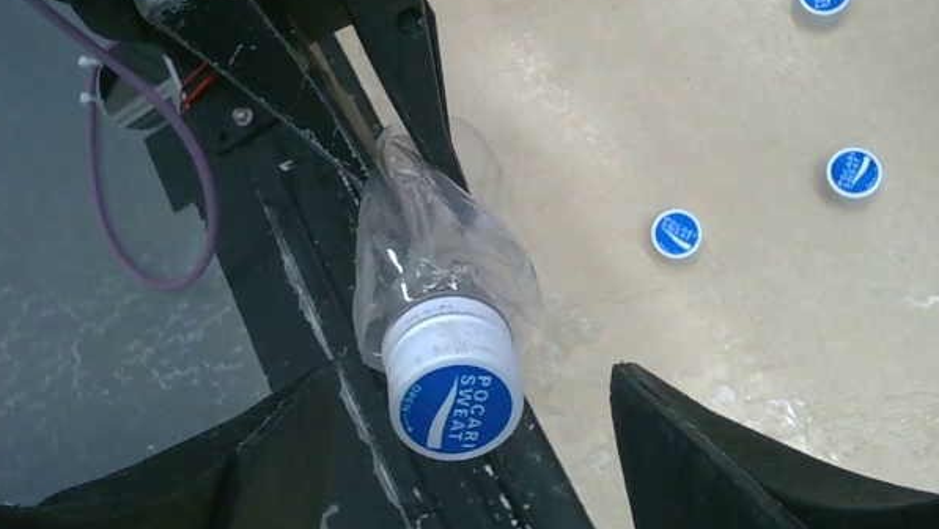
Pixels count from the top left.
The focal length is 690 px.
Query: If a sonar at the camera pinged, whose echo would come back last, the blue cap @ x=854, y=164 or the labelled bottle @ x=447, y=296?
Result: the blue cap
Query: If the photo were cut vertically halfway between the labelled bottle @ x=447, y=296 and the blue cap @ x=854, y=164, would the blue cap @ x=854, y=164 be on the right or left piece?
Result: right
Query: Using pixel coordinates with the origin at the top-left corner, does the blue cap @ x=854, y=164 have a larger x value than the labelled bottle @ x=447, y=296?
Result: yes
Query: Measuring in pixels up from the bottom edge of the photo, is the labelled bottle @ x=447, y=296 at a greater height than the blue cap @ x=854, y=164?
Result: no
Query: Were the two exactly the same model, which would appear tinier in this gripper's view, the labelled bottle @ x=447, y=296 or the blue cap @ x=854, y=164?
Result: the blue cap
